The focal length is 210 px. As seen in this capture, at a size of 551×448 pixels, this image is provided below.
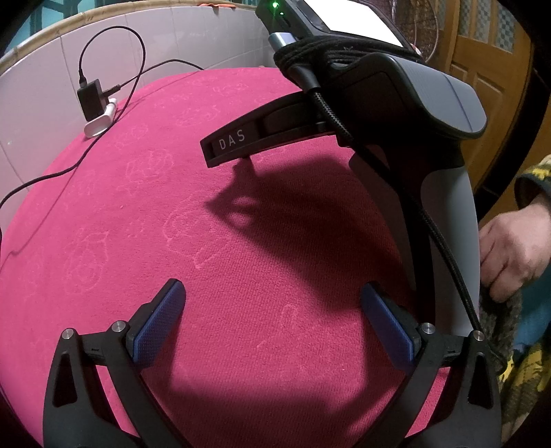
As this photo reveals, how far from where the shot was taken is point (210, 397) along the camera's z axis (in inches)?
3.05

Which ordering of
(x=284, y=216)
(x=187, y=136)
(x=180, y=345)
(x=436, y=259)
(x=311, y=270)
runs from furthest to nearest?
(x=187, y=136), (x=284, y=216), (x=311, y=270), (x=180, y=345), (x=436, y=259)

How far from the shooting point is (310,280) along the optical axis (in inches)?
4.62

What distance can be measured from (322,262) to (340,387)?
7.4 cm

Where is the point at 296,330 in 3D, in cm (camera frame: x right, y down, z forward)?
(1.2, 5.4, 10.1)

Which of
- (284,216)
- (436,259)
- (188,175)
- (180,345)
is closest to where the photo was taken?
(436,259)

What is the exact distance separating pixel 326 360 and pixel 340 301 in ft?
0.113

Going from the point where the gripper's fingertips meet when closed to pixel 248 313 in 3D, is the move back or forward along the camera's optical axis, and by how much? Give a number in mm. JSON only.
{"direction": "back", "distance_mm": 25}

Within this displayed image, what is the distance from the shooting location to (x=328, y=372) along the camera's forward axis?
86 mm

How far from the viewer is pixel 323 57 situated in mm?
61

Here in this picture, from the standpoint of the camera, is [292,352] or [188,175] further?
[188,175]

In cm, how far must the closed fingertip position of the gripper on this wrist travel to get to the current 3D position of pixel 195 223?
6.5

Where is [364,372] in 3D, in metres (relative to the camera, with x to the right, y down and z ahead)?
(0.048, 0.077, 0.085)

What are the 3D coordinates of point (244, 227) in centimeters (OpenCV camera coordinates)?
(-1.9, 0.1, 13.7)

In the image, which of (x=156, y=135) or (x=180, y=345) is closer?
(x=180, y=345)

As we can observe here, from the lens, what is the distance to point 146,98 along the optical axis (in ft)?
1.047

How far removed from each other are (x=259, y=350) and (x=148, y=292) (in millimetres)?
74

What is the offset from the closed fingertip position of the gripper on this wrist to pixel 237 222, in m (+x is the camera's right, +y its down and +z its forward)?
(-0.024, -0.037, 0.010)

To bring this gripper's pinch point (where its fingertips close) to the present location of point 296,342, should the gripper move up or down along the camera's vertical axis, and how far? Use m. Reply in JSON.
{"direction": "down", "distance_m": 0.025}

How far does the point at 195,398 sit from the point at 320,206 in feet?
0.475

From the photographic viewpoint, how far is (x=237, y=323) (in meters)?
0.102

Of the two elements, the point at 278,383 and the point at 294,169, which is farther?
the point at 294,169

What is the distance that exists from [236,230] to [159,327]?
0.078m

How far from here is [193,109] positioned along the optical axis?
0.832 ft

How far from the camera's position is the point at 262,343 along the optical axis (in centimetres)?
9.6

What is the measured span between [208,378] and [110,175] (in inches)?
8.45

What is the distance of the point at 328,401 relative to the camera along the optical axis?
0.077 meters
